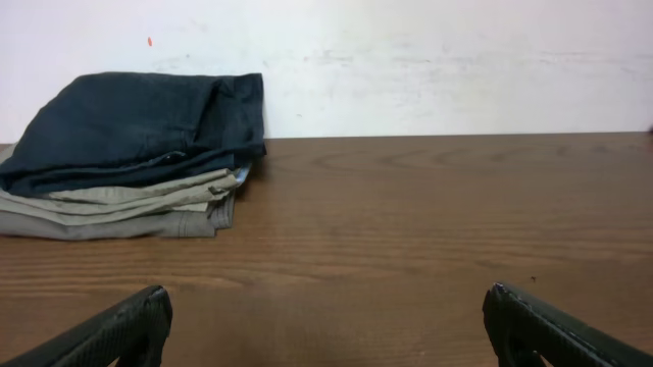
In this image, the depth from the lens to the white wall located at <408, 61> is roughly 55.7 centimetres.
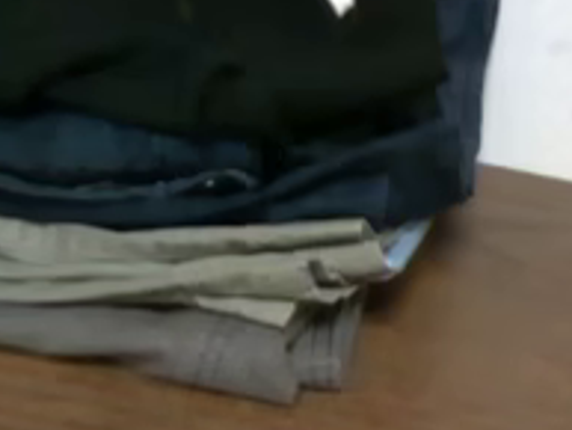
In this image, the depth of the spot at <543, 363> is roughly 41.4 centimetres.
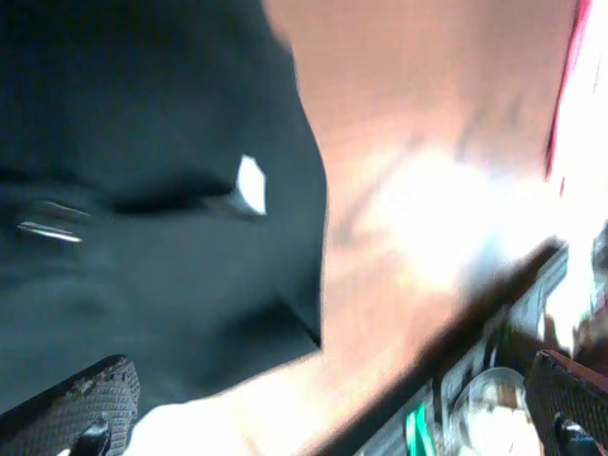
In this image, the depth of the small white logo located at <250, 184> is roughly 21.5 centimetres.
